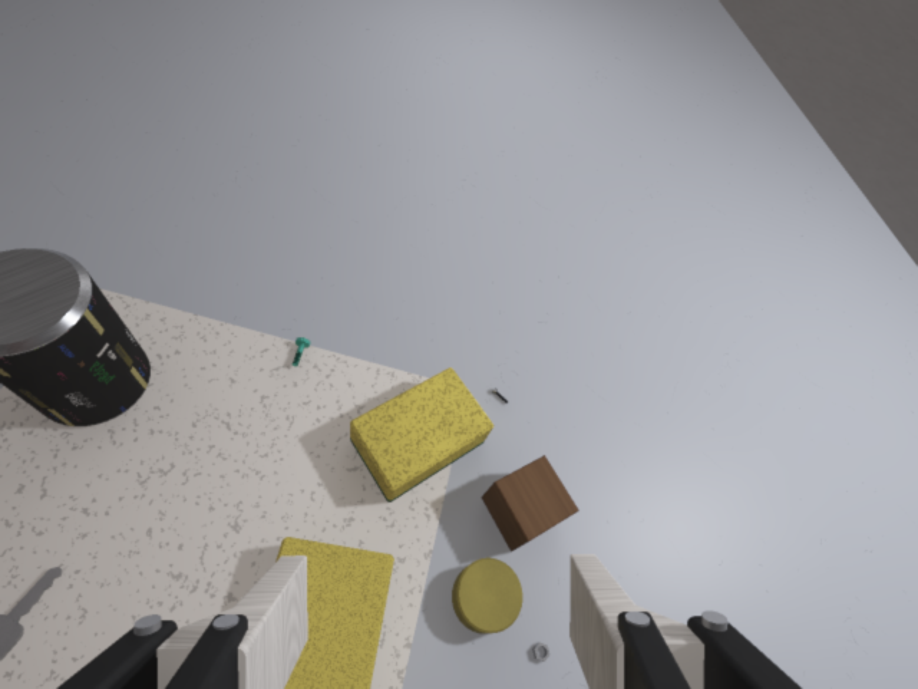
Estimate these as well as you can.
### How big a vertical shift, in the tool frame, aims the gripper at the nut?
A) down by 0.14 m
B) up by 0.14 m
A)

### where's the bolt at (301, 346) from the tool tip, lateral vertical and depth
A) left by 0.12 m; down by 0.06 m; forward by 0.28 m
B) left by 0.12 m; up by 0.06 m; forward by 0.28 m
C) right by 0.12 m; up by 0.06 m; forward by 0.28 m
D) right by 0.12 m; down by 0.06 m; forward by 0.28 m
B)

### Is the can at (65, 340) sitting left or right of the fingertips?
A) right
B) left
B)

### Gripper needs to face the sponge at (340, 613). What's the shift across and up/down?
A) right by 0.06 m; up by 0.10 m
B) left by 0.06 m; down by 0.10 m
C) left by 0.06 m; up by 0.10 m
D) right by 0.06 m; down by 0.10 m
B)

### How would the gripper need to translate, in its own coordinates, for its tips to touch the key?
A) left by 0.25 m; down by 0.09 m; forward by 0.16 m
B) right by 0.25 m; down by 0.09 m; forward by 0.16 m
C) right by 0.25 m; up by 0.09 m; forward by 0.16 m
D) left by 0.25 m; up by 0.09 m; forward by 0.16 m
A)

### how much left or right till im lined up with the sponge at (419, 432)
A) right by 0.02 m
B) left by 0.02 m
B)

